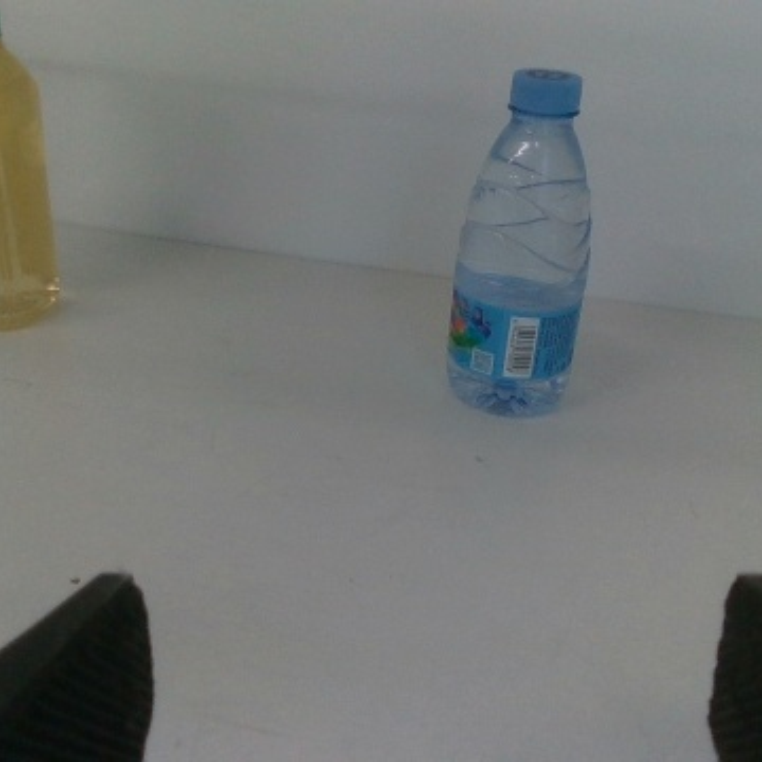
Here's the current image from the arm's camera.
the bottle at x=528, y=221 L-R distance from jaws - 0.057 meters to the right
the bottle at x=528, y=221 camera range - 0.447 meters
